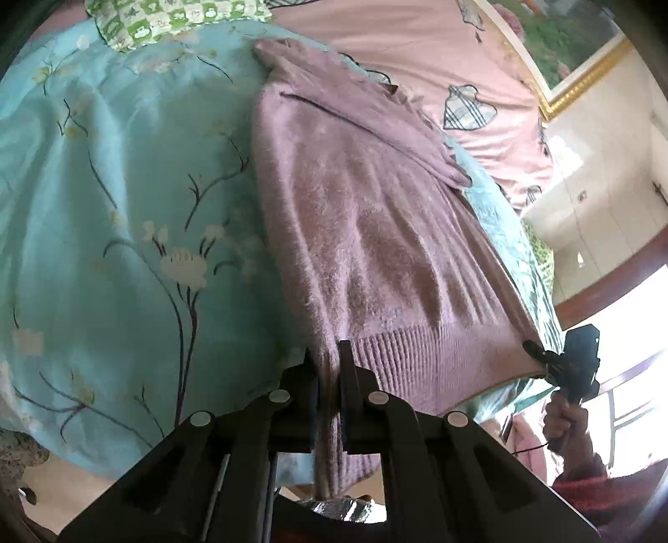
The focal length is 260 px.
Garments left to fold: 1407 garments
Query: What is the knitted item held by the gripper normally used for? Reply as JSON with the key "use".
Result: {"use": "worn on the upper body to keep warm"}
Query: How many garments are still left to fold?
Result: There are 1407 garments left to fold.
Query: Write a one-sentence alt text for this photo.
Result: Black grippers hold the hem of a mauve knitted sweater over a bed with turquoise floral bedding.
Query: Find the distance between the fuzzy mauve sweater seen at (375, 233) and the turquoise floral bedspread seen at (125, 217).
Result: 7.7 inches
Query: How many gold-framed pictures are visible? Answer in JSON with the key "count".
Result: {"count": 1}
